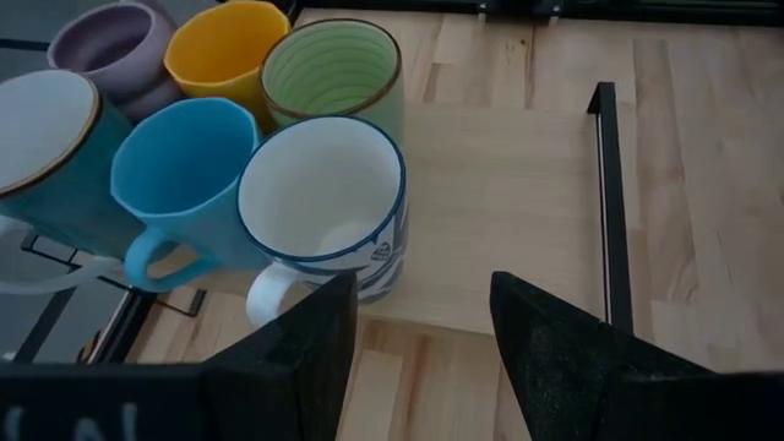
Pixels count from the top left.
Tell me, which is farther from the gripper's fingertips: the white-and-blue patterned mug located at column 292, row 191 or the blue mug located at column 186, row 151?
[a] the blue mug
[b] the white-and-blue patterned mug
[a]
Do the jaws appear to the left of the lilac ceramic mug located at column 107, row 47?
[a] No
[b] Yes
[a]
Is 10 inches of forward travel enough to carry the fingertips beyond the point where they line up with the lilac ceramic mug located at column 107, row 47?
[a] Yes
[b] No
[a]
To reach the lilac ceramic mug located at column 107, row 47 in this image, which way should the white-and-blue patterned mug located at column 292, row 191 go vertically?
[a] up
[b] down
[a]
